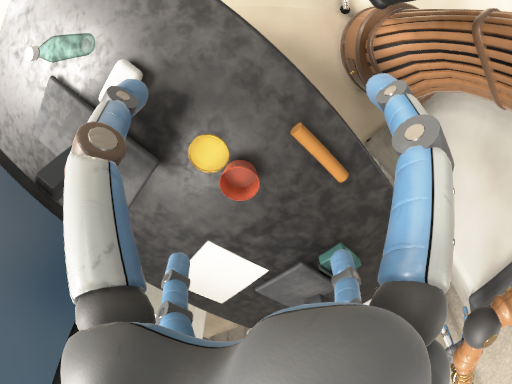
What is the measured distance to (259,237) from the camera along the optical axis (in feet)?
2.471

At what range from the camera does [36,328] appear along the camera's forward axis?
8.15 inches

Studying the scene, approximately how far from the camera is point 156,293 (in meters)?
2.174

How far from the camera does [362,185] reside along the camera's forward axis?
0.637m

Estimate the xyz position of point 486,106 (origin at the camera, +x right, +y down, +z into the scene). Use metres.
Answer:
(1.214, -0.450, 0.762)

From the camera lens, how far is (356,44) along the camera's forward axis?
36.20 inches

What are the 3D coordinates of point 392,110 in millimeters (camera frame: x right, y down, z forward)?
(62, -37, 91)

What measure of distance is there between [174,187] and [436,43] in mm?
1094

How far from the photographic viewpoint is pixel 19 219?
278 mm

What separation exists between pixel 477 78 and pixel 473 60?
8.5 cm

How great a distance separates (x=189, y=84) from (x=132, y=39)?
0.609 ft

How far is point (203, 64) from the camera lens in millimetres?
461

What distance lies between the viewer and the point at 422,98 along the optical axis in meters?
0.998

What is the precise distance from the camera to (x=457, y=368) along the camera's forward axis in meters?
0.368

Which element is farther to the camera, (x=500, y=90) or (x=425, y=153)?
(x=500, y=90)

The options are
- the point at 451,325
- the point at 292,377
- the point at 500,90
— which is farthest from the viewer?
the point at 451,325

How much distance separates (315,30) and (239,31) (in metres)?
0.967

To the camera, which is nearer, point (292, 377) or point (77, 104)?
point (292, 377)

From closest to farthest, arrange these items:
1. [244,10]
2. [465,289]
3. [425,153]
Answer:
[425,153] → [465,289] → [244,10]

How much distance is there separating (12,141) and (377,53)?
1.596 meters

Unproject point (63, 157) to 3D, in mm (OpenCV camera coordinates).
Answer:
(-462, -83, 432)

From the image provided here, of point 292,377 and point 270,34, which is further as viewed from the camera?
point 270,34

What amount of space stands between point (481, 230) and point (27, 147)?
1681mm
